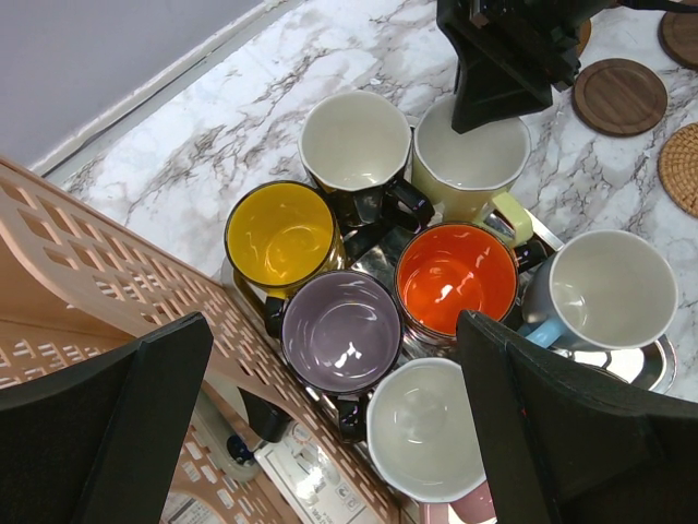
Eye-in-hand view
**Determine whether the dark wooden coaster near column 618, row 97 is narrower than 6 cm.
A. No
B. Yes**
A

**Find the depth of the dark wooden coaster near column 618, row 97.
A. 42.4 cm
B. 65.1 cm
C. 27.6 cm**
A

